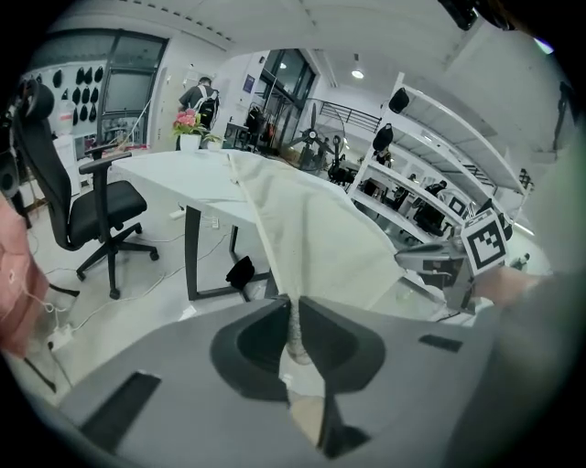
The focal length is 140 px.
Depth to the point at (407, 185), please.
1028 millimetres
Could you estimate how far the table @ (175, 175) is from the camera?
221 millimetres
How far is the table @ (175, 175) away from the point at (242, 203)?
173 millimetres
What is the distance between the camera and the point at (266, 139)?
4357 millimetres
How far would I have to move to get from the point at (407, 185) to the point at (227, 119) in a straight line?
3365 millimetres
